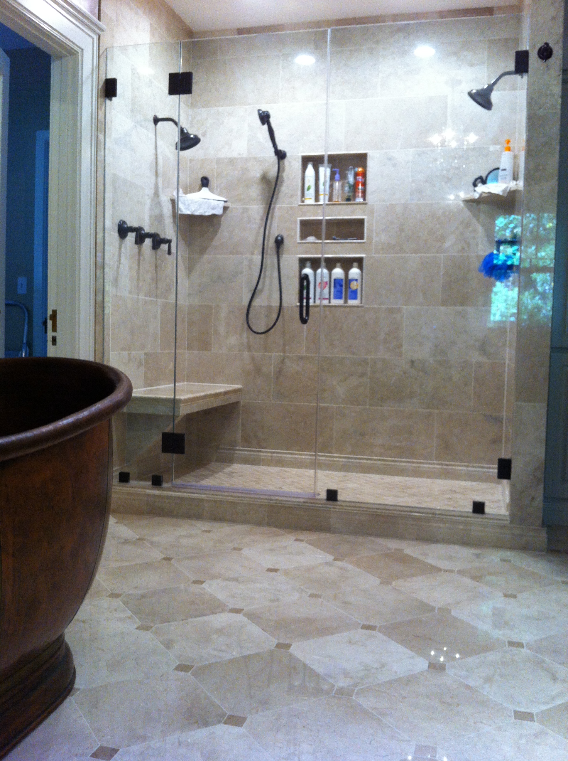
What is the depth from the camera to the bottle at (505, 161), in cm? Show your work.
Opposite edges: (507, 139), (505, 183)
True span parallel to the image plane ≈ 24.6 cm
Span in the image = √((507 − 505)² + (183 − 139)²) = 44 px
Focal length ≈ 770 px
Depth = focal length × true span / span in the image = 770 × 24.6 / 44 = 430.5 cm
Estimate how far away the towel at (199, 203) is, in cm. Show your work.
Opposite edges: (179, 201), (226, 201)
True span parallel to the image plane ≈ 29.1 cm
Span in the image = 226 − 179 = 47 px
Depth = focal length × true span / span in the image = 770 × 29.1 / 47 = 476.7 cm
